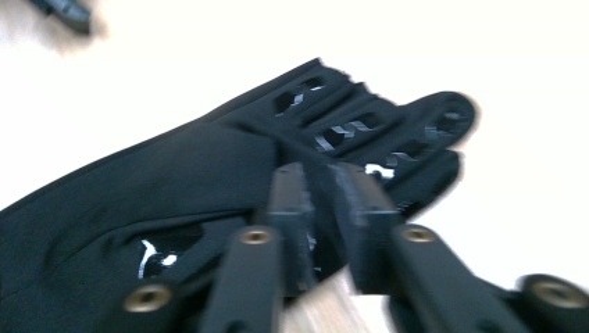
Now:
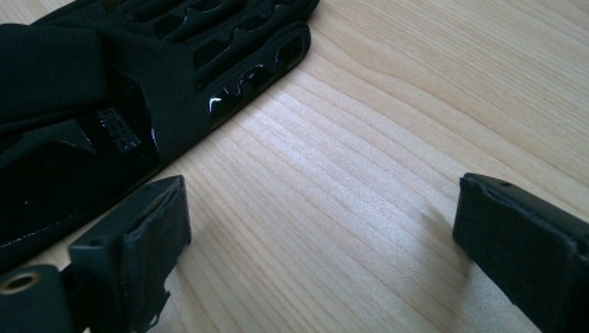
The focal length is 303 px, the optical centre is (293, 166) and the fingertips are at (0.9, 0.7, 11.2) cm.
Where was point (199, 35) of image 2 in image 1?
[354, 152]
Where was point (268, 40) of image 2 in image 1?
[423, 171]
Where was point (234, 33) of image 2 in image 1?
[396, 159]
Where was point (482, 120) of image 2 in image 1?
out of view
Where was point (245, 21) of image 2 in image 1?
[402, 144]
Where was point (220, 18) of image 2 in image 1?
[375, 137]
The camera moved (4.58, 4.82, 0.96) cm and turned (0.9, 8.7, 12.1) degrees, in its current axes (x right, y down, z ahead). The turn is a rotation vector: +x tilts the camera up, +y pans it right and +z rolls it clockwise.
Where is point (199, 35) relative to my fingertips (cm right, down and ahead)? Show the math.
Same point in image 1: (354, 152)
Lens distortion: small
Corrected for the turn = (354, 152) rotated by (-0.9, -8.7, -12.1) degrees = (304, 149)
Disparity in y = 149 - 35 = 114 px
Pixels from centre = 149 - 166 = -17 px
Depth = (focal length * move down - pixels from centre * move ahead) / disparity = (303 * 4.82 - (-17) * 0.96) / 114 = (1460.46 - (-16.32)) / 114 = 1476.78 / 114 = 13.0 cm
Right of the camera = (x - centre x) * depth / focal length = (199 - 293) * 13.0 / 303 = -4.0 cm
Down from the camera = (y - centre y) * depth / focal length = (35 - 166) * 13.0 / 303 = -5.6 cm
From the fingertips = (right, down, depth) - fingertips = (-4.0, -5.6, 13.0) - (0.9, 0.7, 11.2) = (-4.9, -6.3, 1.8) cm
Between the fingers? no
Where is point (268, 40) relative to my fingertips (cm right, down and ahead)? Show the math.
Same point in image 1: (423, 171)
Lens distortion: small
Corrected for the turn = (423, 171) rotated by (-0.9, -8.7, -12.1) degrees = (371, 154)
Disparity in y = 154 - 40 = 114 px
Pixels from centre = 154 - 166 = -12 px
Depth = (focal length * move down - pixels from centre * move ahead) / disparity = (303 * 4.82 - (-12) * 0.96) / 114 = (1460.46 - (-11.52)) / 114 = 1471.98 / 114 = 12.9 cm
Right of the camera = (x - centre x) * depth / focal length = (268 - 293) * 12.9 / 303 = -1.1 cm
Down from the camera = (y - centre y) * depth / focal length = (40 - 166) * 12.9 / 303 = -5.4 cm
From the fingertips = (right, down, depth) - fingertips = (-1.1, -5.4, 12.9) - (0.9, 0.7, 11.2) = (-2.0, -6.1, 1.7) cm
Between the fingers? no
